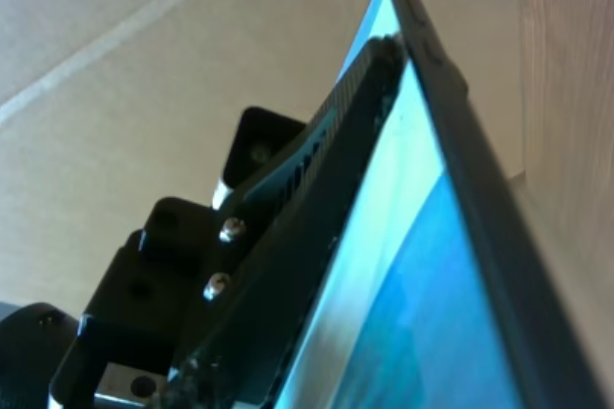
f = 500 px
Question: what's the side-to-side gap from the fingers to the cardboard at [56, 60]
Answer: Left by 21.1 centimeters

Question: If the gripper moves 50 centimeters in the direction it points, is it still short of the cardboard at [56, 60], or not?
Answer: No

